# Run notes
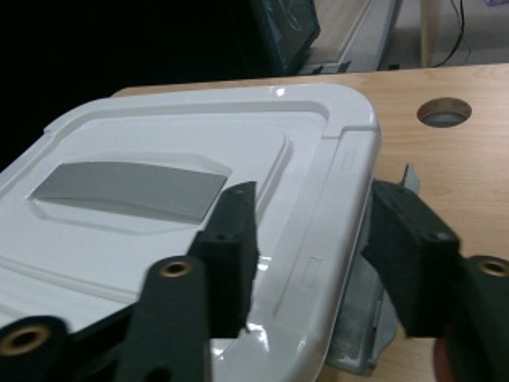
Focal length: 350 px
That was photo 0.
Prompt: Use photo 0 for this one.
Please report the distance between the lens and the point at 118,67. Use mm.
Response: about 1321 mm

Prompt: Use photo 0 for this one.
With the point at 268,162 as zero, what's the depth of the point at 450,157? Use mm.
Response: about 117 mm

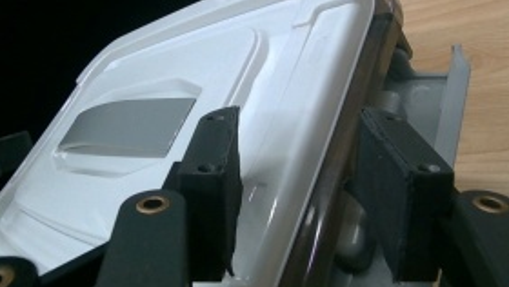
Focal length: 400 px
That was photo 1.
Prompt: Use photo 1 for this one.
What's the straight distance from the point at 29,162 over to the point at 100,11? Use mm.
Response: about 979 mm

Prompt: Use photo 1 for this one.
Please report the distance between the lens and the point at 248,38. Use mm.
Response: about 177 mm

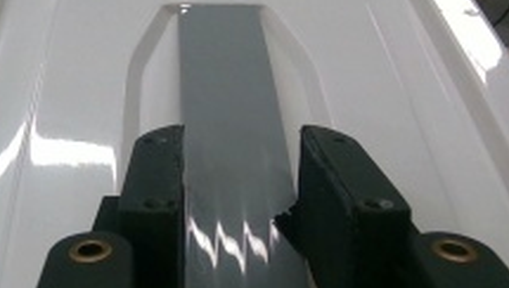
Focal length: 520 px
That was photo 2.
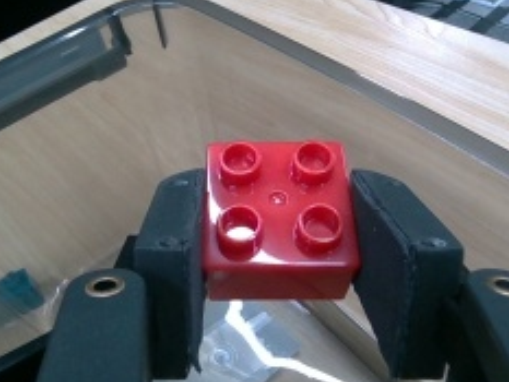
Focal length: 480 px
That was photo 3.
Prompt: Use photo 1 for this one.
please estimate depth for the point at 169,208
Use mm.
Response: about 68 mm

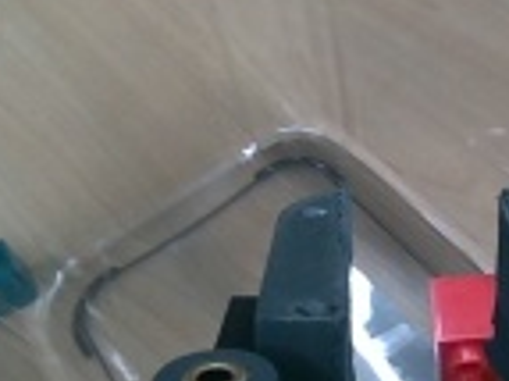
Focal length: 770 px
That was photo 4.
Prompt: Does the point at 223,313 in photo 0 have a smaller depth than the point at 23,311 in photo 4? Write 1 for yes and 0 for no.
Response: 1

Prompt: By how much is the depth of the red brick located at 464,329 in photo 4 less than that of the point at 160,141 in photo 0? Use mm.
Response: 30 mm

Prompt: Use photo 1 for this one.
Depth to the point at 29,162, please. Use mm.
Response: about 278 mm

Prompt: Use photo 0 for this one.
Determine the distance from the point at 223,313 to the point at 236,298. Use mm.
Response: about 5 mm

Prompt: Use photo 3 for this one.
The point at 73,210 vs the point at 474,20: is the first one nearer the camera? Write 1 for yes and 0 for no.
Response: 1

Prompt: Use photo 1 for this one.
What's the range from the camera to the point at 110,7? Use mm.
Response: about 1144 mm

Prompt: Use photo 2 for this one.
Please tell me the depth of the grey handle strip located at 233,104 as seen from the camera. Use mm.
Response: about 145 mm

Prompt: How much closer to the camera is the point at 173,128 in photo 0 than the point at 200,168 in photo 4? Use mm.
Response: 63 mm

